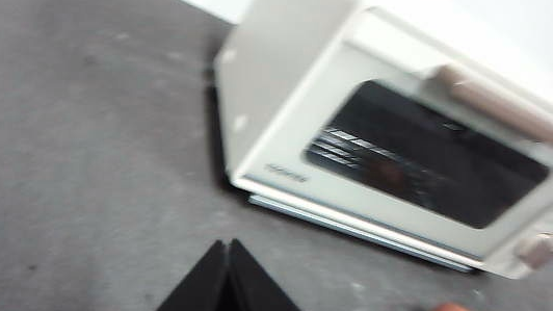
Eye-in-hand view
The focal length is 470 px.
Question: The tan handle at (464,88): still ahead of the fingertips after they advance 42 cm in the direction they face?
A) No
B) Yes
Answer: A) No

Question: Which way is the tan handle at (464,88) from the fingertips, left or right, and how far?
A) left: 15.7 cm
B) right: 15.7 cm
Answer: B) right: 15.7 cm

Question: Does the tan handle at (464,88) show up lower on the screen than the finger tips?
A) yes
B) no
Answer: B) no

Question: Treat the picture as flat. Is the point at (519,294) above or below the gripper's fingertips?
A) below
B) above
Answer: A) below

